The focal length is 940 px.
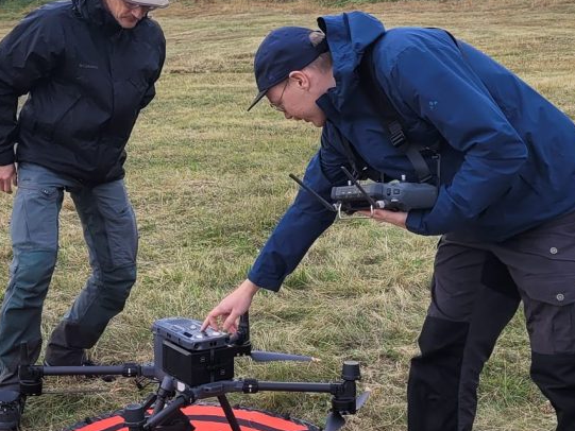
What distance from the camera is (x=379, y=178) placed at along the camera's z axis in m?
3.73

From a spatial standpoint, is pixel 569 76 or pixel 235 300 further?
pixel 569 76

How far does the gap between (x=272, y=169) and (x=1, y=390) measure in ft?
22.5

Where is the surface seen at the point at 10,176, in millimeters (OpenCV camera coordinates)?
(-1487, -203, 4947)

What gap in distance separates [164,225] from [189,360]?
5.11 meters

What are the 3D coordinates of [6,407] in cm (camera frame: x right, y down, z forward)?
(-146, 100, 494)

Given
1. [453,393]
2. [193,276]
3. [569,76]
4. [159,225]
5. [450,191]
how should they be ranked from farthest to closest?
[569,76]
[159,225]
[193,276]
[453,393]
[450,191]

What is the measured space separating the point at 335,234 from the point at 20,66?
15.5ft

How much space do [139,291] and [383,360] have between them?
6.76 ft

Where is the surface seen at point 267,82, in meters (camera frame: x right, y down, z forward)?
(-0.07, -0.50, 3.48)

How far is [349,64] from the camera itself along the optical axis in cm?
337

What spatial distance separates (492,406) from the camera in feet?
17.7

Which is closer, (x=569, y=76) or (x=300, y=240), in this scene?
(x=300, y=240)

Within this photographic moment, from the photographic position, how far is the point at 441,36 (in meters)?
3.44

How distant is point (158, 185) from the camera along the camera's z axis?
426 inches

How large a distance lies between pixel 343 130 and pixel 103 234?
209 cm

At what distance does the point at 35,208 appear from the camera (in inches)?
192

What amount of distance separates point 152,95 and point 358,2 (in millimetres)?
34910

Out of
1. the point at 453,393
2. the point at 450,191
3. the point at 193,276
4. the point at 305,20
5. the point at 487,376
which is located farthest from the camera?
the point at 305,20

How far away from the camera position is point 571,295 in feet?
11.5

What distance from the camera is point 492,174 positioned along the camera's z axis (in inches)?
126

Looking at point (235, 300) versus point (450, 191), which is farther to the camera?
point (235, 300)

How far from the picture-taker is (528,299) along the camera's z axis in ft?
11.9
